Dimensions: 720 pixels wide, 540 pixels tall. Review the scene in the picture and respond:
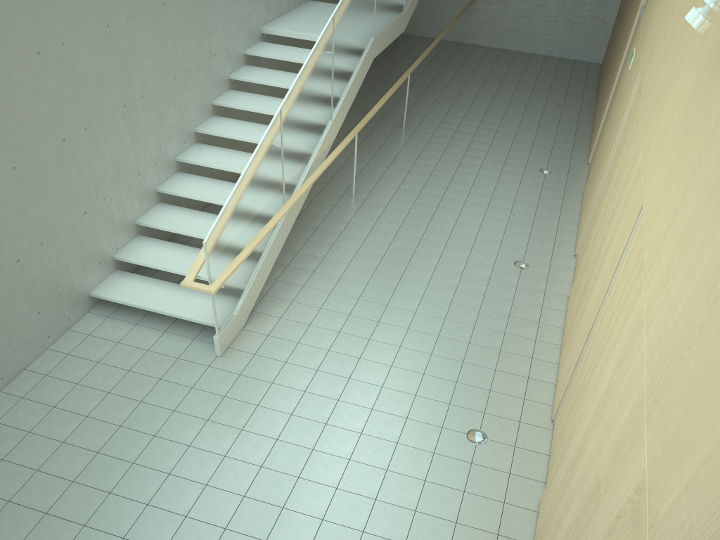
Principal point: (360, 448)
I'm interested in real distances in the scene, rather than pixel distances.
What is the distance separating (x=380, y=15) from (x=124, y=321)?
527cm

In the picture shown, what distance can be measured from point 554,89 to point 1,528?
1256 centimetres

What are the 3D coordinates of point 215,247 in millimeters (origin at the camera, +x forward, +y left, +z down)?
(5113, 1237, -1720)

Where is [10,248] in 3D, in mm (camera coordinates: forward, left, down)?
(4957, 2903, -1662)

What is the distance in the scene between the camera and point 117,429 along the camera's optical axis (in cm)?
503

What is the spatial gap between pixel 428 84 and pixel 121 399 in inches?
388

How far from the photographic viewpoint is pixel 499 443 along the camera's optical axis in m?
5.17

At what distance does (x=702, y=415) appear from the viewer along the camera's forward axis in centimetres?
187

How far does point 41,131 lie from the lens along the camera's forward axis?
494 cm

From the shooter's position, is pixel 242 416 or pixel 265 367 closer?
pixel 242 416

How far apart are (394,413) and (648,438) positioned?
10.2 ft

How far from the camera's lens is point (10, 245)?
495 cm

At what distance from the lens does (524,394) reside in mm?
5624

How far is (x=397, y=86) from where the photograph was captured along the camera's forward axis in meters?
8.81

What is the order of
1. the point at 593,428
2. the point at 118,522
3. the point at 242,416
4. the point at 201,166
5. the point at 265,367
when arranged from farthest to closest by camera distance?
the point at 201,166, the point at 265,367, the point at 242,416, the point at 118,522, the point at 593,428

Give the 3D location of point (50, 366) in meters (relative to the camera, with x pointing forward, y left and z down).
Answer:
(5.51, 2.86, -0.76)

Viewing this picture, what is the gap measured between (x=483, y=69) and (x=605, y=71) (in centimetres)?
247

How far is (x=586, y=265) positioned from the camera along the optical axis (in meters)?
5.92

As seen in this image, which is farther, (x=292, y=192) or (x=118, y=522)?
(x=292, y=192)

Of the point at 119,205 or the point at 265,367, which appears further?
the point at 119,205

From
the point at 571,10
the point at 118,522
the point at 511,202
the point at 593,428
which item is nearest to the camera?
the point at 593,428

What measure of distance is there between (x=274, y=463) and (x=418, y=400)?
4.89ft

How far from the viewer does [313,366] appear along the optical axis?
5.72 metres
